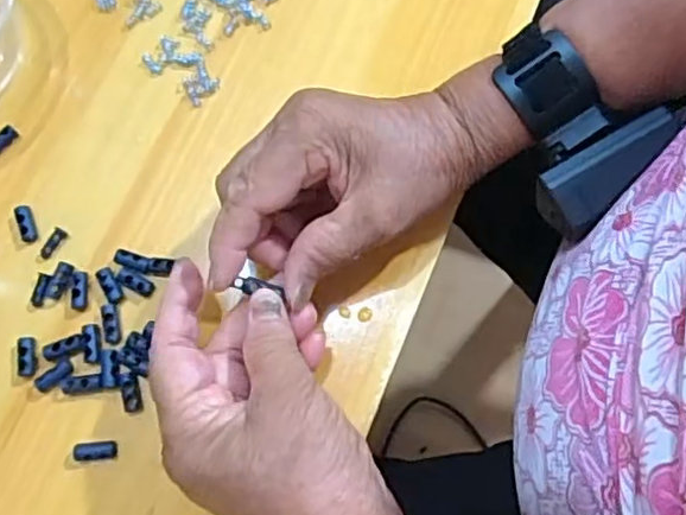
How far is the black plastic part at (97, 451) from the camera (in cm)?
34.0
